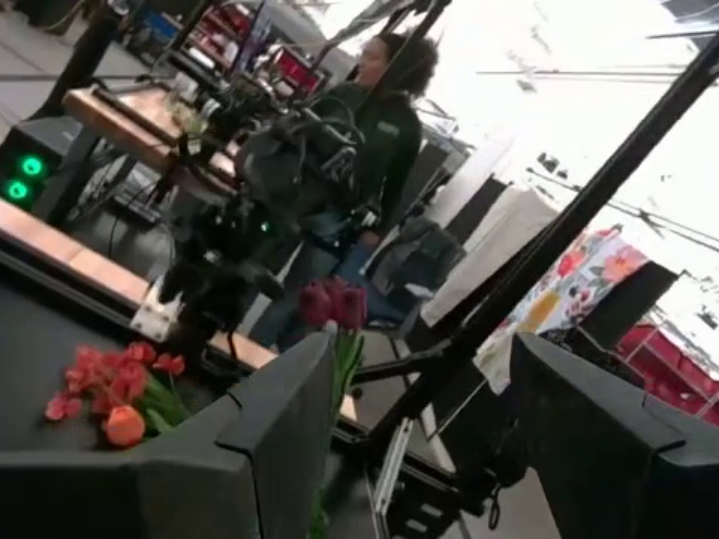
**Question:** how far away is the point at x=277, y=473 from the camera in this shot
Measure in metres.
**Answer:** Close to 0.067 metres.

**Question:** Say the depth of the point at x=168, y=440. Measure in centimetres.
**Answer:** It's 6.3 centimetres away.

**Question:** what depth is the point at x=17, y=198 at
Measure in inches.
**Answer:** I'd say 76.6 inches.

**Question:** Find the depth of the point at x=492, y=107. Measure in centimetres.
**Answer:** The camera is 497.2 centimetres from the point at x=492, y=107.

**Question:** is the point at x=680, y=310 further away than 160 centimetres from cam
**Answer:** Yes

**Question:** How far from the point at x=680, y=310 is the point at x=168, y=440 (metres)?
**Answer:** That's roughly 4.151 metres.

